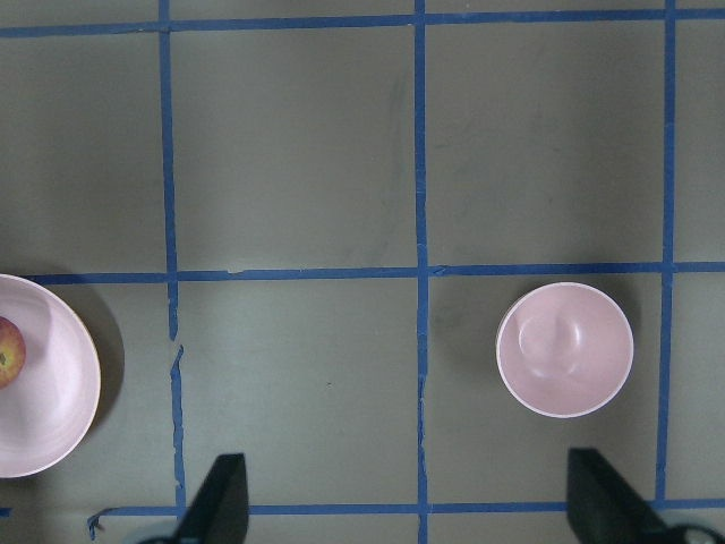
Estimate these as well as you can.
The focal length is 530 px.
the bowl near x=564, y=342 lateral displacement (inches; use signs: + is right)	7.0
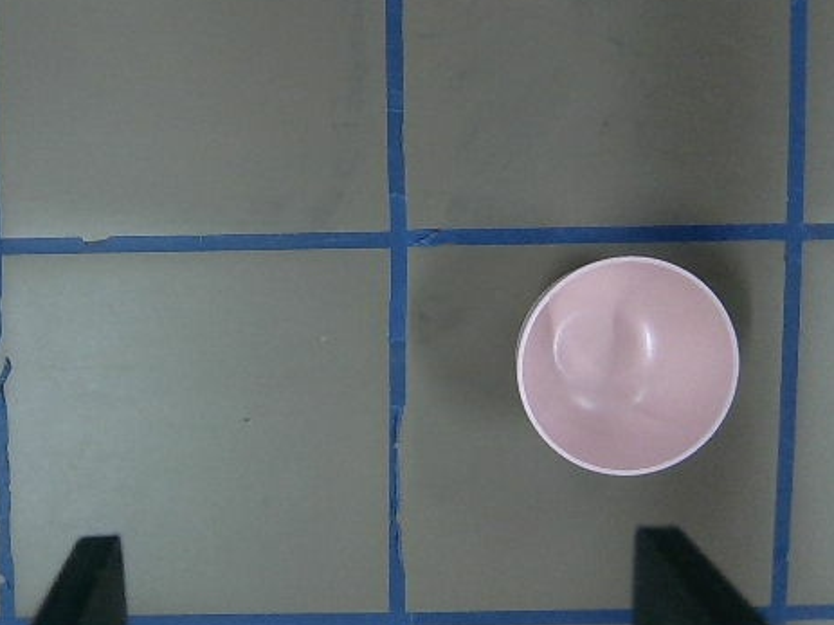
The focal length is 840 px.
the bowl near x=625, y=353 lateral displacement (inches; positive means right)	6.8
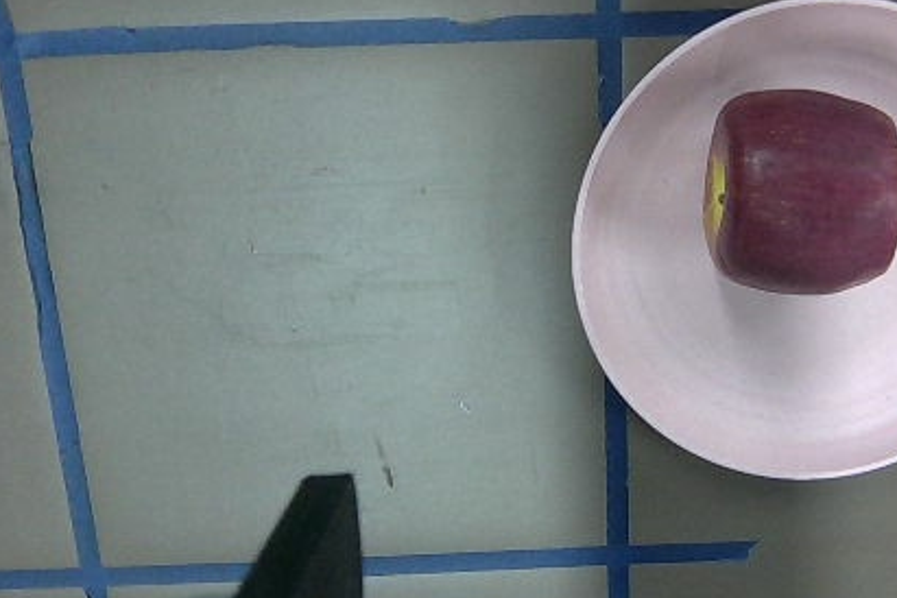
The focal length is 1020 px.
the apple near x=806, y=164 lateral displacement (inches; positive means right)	2.3
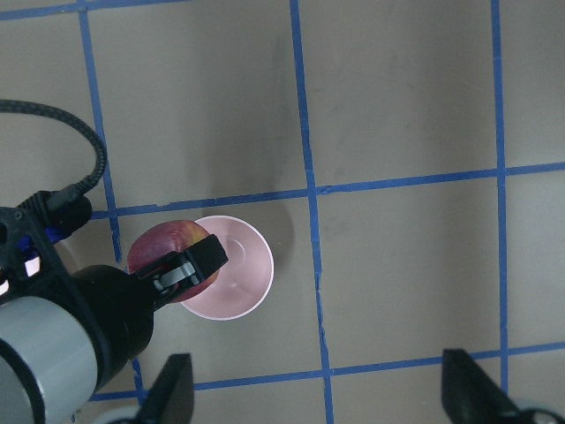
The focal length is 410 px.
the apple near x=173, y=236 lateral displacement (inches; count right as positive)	-4.2
